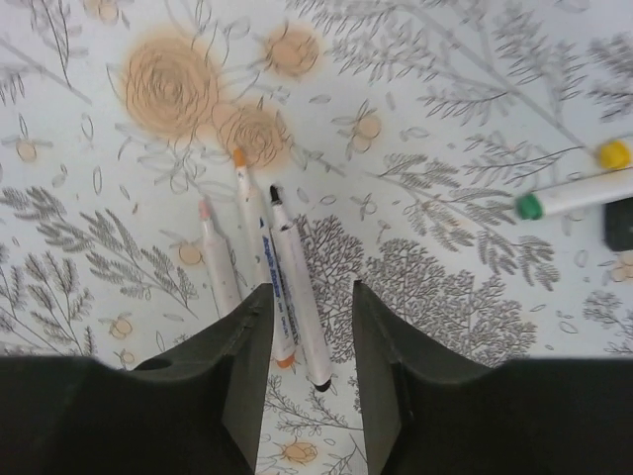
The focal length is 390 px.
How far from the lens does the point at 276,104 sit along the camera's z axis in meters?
0.170

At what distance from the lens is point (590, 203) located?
0.173 m

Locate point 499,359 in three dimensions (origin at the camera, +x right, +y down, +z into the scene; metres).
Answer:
(0.099, 0.064, 0.208)

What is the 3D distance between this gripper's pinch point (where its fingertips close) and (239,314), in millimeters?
45

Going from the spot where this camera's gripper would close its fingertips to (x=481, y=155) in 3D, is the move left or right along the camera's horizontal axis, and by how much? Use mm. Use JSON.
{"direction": "right", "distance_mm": 75}

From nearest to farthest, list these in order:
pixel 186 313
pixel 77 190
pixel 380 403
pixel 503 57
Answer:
pixel 380 403 → pixel 503 57 → pixel 77 190 → pixel 186 313

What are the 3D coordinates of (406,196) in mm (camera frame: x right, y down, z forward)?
(42, -21, 181)

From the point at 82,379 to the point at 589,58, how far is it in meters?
0.203

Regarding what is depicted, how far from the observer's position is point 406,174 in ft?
0.583

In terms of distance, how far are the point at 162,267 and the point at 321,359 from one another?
3.74 inches

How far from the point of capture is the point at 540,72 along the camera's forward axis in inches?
6.35

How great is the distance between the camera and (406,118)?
0.556 feet

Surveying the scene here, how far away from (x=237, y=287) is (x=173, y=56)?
10.9 cm

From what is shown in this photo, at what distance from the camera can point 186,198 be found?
0.186 m

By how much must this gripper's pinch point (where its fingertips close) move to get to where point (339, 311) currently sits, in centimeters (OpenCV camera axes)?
(1.3, 1.7, 5.3)

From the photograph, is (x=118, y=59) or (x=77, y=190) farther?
(x=77, y=190)

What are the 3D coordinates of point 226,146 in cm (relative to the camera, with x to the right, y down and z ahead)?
(-4.1, -4.3, 17.7)

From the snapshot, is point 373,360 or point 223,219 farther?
point 223,219

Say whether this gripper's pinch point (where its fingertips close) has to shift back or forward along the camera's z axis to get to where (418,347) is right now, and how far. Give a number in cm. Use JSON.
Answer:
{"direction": "back", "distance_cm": 6.3}

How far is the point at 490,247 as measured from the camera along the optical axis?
7.39 inches

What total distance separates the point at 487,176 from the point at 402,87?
56 mm

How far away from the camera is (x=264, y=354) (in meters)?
0.126

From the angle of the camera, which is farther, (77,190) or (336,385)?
(336,385)

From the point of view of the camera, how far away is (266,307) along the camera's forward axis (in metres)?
0.129

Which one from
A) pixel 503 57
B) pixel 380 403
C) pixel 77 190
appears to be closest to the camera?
pixel 380 403

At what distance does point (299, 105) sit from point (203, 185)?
0.058m

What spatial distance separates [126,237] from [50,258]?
0.044 metres
